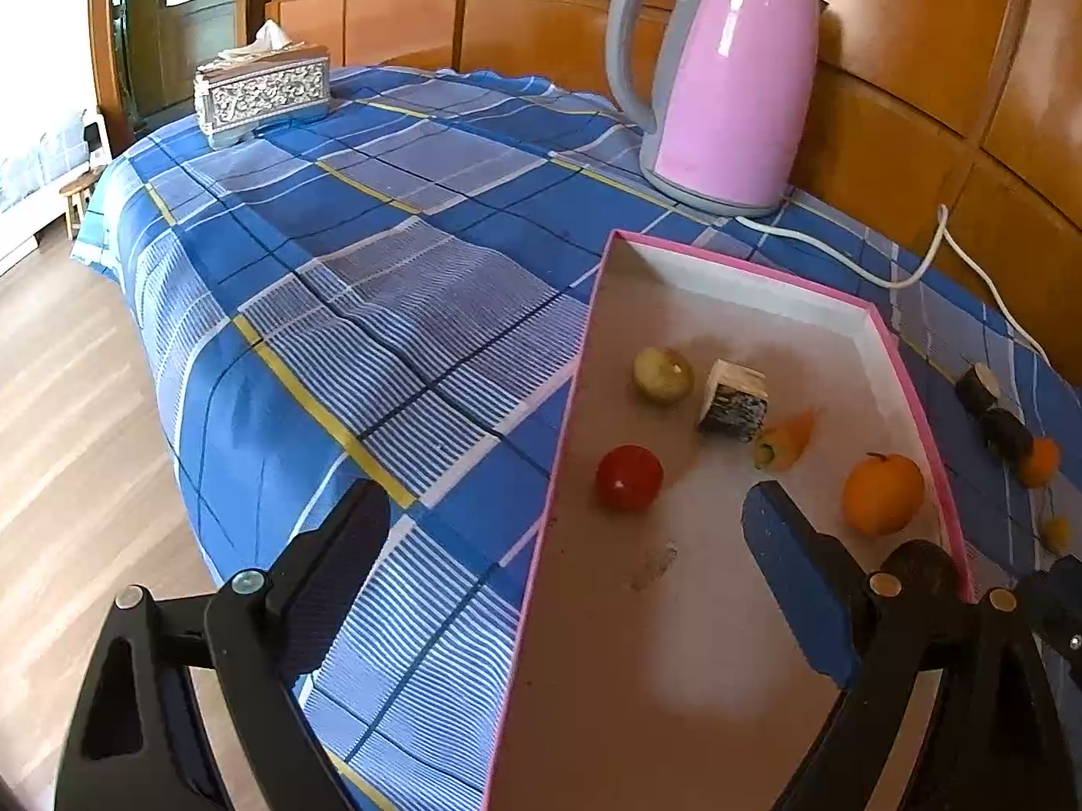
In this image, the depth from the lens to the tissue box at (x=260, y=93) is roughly 0.405 metres.
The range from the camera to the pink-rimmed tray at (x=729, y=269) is 0.277 metres.
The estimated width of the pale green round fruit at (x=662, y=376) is 0.029 metres.
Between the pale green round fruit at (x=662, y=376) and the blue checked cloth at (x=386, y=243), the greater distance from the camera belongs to the blue checked cloth.
